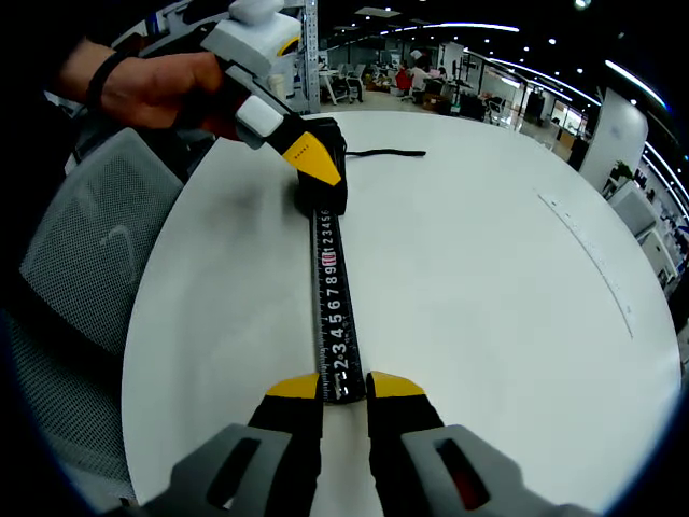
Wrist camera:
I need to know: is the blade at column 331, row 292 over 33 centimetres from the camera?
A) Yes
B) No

B) No

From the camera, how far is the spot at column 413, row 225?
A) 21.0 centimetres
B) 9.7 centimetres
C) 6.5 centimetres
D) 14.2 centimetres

A) 21.0 centimetres

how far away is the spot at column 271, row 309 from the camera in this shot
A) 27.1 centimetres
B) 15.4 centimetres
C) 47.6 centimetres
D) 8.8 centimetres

B) 15.4 centimetres

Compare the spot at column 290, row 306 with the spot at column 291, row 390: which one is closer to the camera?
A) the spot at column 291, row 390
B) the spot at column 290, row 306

A) the spot at column 291, row 390

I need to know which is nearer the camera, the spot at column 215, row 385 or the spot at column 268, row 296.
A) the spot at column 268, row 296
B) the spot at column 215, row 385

B) the spot at column 215, row 385

